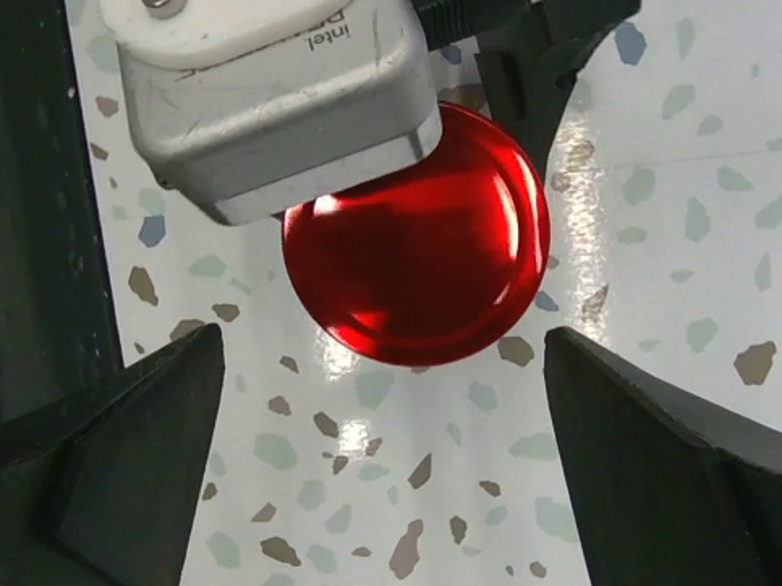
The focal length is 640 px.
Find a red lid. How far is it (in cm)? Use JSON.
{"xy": [415, 264], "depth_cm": 15.1}
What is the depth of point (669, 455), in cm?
8.3
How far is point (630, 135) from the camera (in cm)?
25.4
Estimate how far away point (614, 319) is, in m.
0.265
